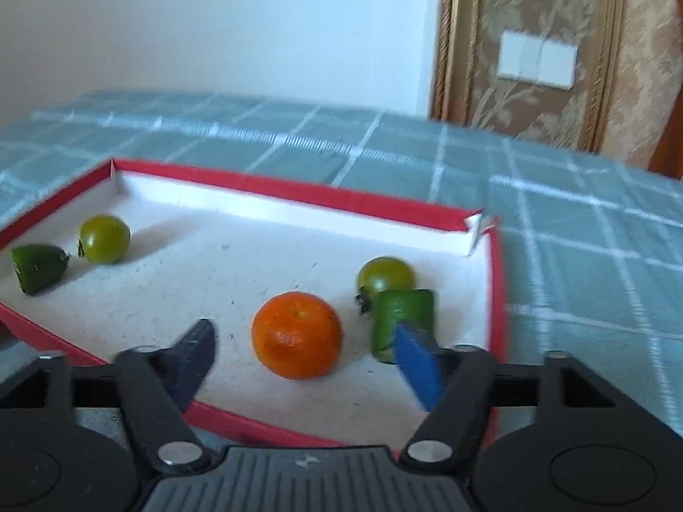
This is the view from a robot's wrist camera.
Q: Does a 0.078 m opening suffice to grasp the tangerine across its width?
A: yep
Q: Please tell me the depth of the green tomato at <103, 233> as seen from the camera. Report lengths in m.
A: 0.253
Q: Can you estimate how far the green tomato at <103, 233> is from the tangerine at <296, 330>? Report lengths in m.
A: 0.149
